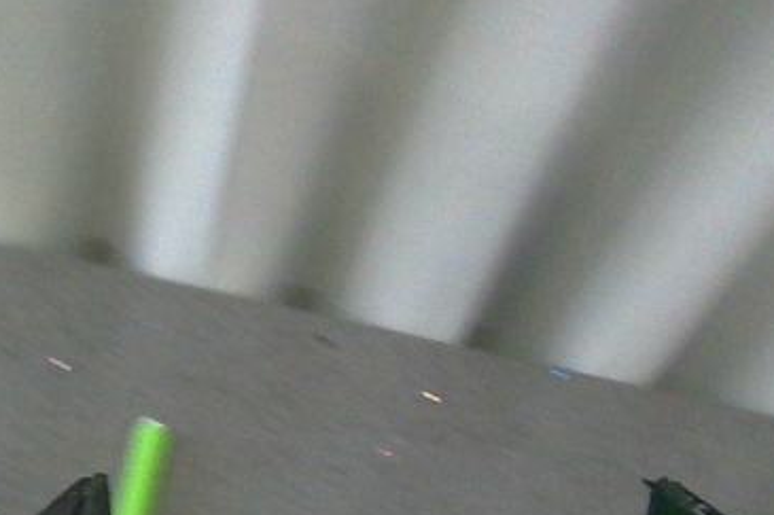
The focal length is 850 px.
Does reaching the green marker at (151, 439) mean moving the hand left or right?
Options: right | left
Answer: left
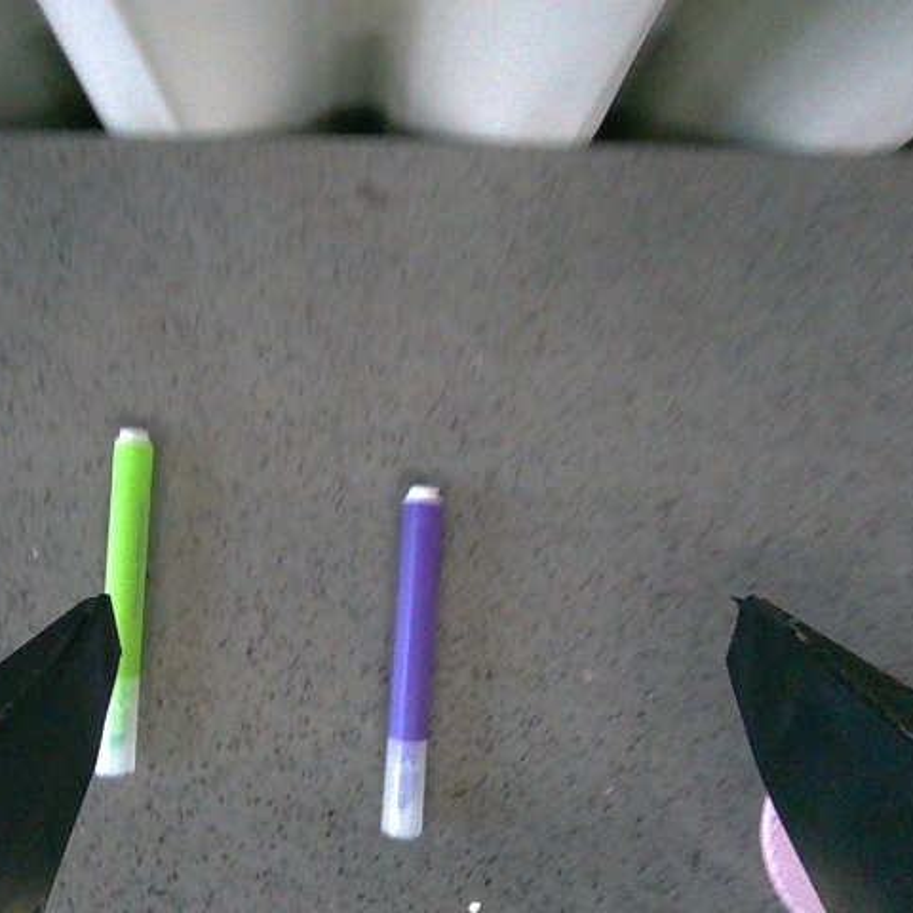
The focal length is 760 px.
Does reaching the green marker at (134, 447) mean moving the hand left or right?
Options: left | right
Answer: left
